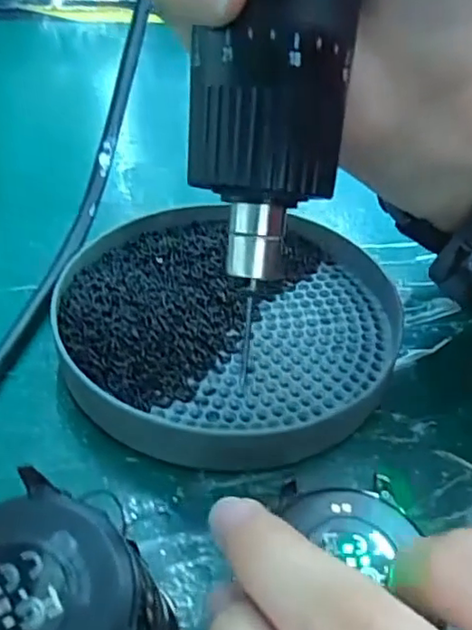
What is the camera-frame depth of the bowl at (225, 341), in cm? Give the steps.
Edges: (51, 328), (404, 328)
Real size across the line of sight ≈ 12.2 cm
Apparent size = 404 - 51 = 353 px
Focal length ≈ 590 px
Depth = focal length * real size / apparent size = 590 * 12.2 / 353 = 20.4 cm
